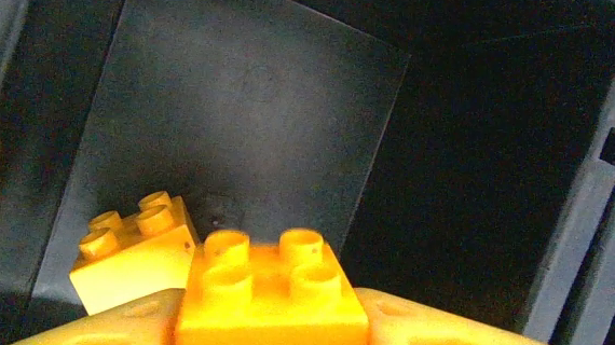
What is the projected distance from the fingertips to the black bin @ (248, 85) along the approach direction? 0.068m.
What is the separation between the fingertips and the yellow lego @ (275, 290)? 0.021m.
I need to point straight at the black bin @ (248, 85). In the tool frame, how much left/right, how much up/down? 0.006m to the left, then 0.030m up.
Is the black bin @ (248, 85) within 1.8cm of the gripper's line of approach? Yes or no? No.
